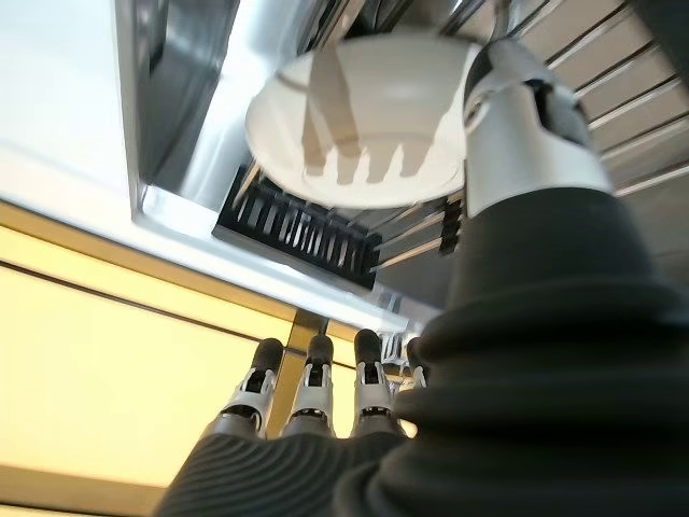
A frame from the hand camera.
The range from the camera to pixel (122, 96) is 181 millimeters.
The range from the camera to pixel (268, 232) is 352 millimeters.
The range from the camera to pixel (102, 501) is 368 millimeters.
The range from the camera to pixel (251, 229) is 344 millimeters.
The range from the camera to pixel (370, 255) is 406 millimeters.
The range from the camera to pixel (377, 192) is 244 millimeters.
